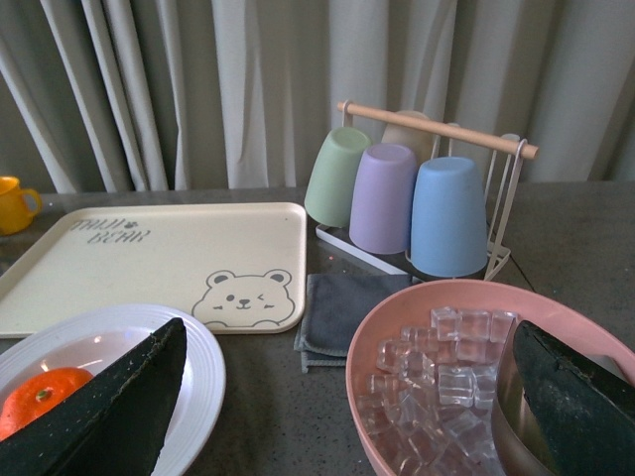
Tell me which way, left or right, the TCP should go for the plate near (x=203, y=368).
I'm going with left.
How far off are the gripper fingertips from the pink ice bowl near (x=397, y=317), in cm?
23.0 cm.
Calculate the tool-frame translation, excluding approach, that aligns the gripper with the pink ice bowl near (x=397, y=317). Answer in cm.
The gripper should go 5.6 cm right and 14.3 cm down.
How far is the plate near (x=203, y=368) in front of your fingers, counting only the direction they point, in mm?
The plate near (x=203, y=368) is 162 mm ahead.
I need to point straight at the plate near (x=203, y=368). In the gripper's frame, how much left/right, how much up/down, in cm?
To center the plate near (x=203, y=368) on the tool axis, the gripper moves 10.6 cm left and 19.3 cm down.
